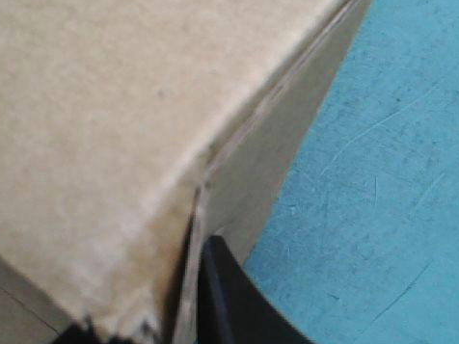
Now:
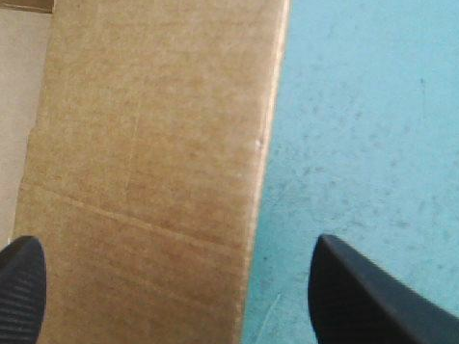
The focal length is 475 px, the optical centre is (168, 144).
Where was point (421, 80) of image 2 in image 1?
out of view
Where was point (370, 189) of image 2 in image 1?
out of view
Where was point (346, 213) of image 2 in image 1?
out of view
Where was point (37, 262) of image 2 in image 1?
on the gripper
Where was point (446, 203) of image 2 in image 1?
out of view
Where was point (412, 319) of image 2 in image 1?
on the gripper
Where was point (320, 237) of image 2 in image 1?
on the gripper
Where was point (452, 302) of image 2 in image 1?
out of view
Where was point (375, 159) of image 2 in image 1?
out of view
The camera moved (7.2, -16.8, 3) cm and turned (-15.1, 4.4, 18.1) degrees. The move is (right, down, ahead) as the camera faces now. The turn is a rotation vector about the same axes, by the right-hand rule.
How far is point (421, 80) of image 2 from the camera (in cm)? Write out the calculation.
Match in image 1: out of view, so can't triangulate
Depth by eye ≈ 23.2 cm
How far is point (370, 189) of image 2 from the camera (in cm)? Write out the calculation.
Match in image 1: out of view, so can't triangulate
Depth by eye ≈ 23.1 cm
